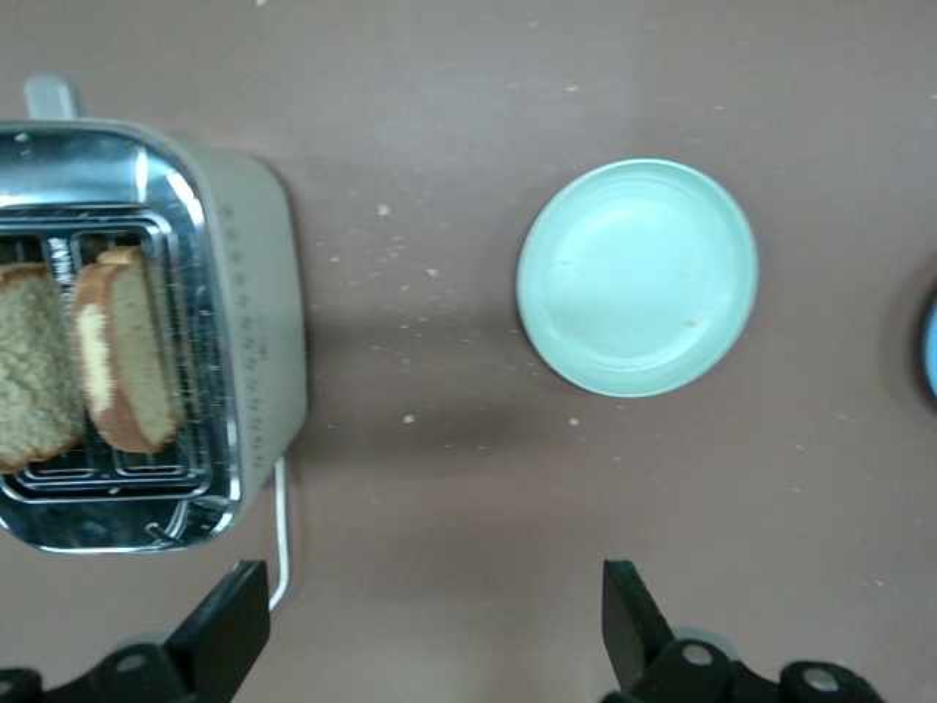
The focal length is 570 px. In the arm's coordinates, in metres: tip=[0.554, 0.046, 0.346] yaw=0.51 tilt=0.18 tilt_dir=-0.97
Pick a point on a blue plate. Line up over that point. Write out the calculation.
Blue plate: pixel (639, 264)
Going straight down, the gripper lands at: (453, 323)
Error right in the picture ≈ 0.161 m
Error up in the picture ≈ 0.048 m
Picture right, in the arm's axes = (cos(yaw), sin(yaw)) = (cos(0.51), sin(0.51)) = (0.873, 0.488)
Picture up, in the arm's axes = (-sin(yaw), cos(yaw)) = (-0.488, 0.873)
Move = error right * picture right + error up * picture up = 0.161 * (0.873, 0.488) + 0.048 * (-0.488, 0.873) = (0.117, 0.120) m
New position = tip + move = (0.554, 0.046) + (0.117, 0.120) = (0.671, 0.166) m
Length of the move = sqrt(0.117^2 + 0.120^2) = 0.168 m
Lined up before the move (within 0.02 m)? 0.168 >= 0.02, so no
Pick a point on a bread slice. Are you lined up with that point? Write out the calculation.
Bread slice: pixel (40, 391)
Going straight down, the gripper lands at: (453, 323)
Error right in the picture ≈ -0.226 m
Error up in the picture ≈ 0.007 m, after correcting for the viewing angle (in raw pixels, the point is below the landing spot)
Picture right, in the arm's axes = (cos(yaw), sin(yaw)) = (cos(0.51), sin(0.51)) = (0.873, 0.488)
Picture up, in the arm's axes = (-sin(yaw), cos(yaw)) = (-0.488, 0.873)
Move = error right * picture right + error up * picture up = -0.226 * (0.873, 0.488) + 0.007 * (-0.488, 0.873) = (-0.201, -0.104) m
New position = tip + move = (0.554, 0.046) + (-0.201, -0.104) = (0.353, -0.058) m
Length of the move = sqrt((-0.201)^2 + (-0.104)^2) = 0.226 m
Lined up (within 0.02 m)? 0.226 >= 0.02, so no
